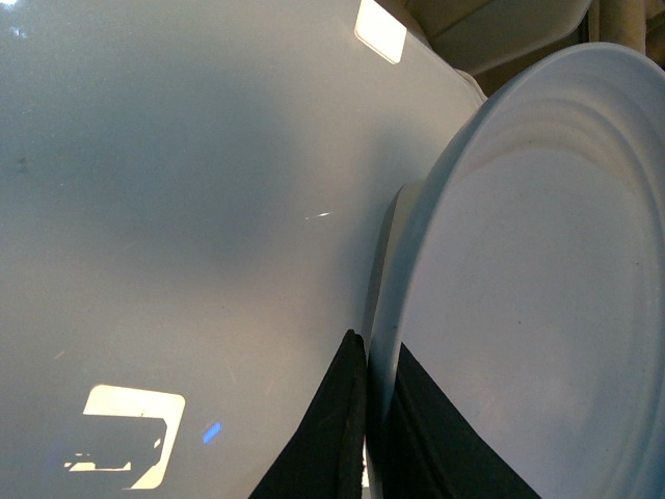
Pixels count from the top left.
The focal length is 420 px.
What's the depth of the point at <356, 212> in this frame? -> Approx. 48 centimeters
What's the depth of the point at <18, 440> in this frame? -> Approx. 28 centimeters
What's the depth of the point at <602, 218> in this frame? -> Approx. 17 centimeters
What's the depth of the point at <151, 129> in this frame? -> Approx. 36 centimeters
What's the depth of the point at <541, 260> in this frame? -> Approx. 15 centimeters
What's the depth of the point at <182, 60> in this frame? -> Approx. 38 centimeters
